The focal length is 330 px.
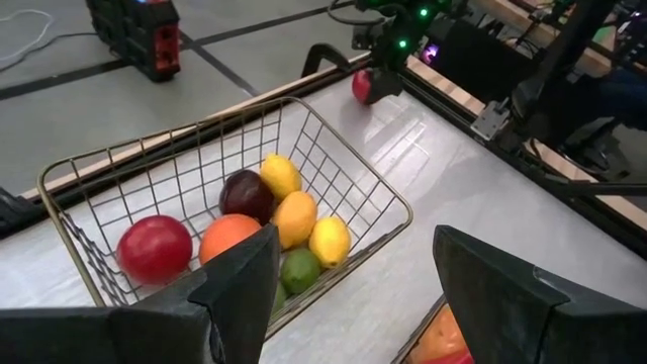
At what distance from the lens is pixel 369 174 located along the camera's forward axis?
0.572 metres

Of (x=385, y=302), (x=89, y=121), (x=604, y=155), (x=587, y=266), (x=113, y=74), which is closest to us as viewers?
(x=385, y=302)

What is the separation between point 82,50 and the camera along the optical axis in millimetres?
1859

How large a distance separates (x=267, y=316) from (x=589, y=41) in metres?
0.689

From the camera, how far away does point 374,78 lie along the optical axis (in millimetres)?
559

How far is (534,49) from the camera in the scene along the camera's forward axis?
5.891 feet

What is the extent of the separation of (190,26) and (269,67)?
0.650 metres

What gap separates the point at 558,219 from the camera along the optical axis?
65.8 cm

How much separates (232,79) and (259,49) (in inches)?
18.85

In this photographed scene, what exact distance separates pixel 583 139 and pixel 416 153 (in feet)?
9.337

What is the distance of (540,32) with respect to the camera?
1726mm

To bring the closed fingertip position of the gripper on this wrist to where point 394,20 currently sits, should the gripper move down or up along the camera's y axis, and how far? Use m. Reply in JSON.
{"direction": "up", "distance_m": 0.292}

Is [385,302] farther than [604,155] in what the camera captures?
No

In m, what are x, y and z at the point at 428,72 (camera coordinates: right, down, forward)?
(0.277, -0.308, 0.891)

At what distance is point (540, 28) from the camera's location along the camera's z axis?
1.719m

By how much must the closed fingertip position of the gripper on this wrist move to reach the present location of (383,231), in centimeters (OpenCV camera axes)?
(7.7, 5.1, 39.1)

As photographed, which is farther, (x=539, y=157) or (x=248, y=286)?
(x=539, y=157)

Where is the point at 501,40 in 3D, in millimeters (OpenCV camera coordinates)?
(961, -791, 1780)

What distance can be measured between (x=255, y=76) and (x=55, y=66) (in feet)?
3.538

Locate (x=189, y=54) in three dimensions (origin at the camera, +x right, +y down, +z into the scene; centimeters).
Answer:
(-90.1, -86.0, 213.6)

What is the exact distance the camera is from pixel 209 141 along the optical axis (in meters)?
0.504

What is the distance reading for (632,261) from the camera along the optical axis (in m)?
0.646

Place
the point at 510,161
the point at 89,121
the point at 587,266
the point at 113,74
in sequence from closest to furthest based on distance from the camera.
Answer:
1. the point at 587,266
2. the point at 510,161
3. the point at 89,121
4. the point at 113,74

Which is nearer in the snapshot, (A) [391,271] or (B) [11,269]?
(B) [11,269]

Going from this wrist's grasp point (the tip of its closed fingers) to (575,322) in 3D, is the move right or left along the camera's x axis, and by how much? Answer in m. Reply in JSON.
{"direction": "right", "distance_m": 0.030}

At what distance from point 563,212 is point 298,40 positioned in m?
2.482

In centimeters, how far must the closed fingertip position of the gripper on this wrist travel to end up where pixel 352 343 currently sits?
31.7
